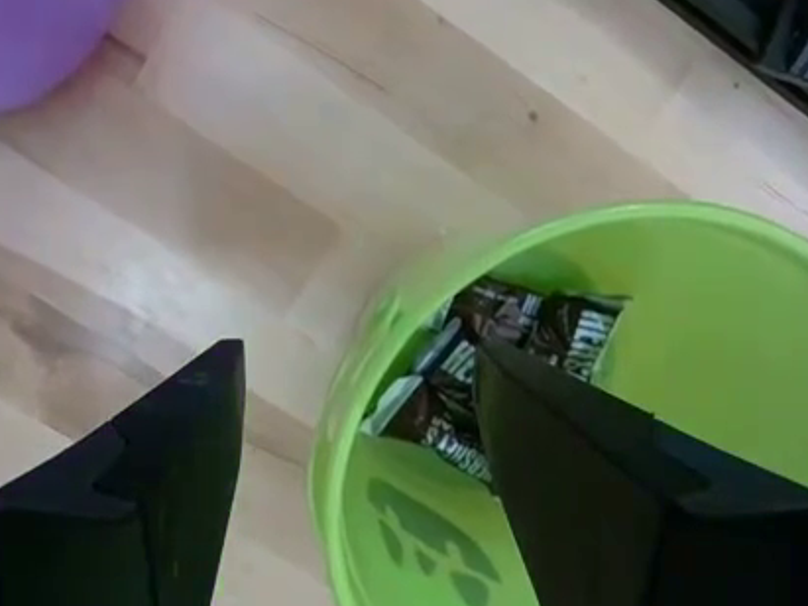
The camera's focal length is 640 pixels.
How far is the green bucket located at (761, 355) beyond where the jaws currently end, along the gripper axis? 7 centimeters
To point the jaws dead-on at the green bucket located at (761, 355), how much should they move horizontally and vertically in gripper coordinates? right by 12 centimeters / down by 3 centimeters
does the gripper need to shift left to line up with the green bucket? no
